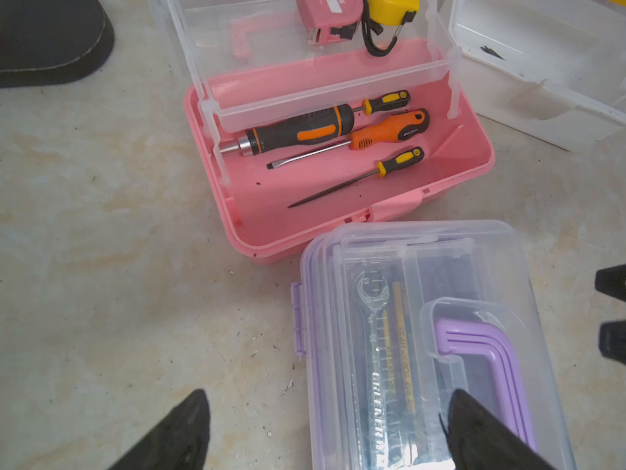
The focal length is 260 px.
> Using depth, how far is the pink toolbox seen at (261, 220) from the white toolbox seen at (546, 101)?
35.1 cm
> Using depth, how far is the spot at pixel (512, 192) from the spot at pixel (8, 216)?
54.6 cm
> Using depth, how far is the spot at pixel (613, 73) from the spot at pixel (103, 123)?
63.3 cm
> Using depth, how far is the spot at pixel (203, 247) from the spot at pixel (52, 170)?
15.6 cm
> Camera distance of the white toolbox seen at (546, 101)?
30.5 cm
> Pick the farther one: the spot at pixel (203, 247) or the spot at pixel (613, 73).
The spot at pixel (613, 73)
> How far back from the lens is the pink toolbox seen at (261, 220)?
27.6 cm
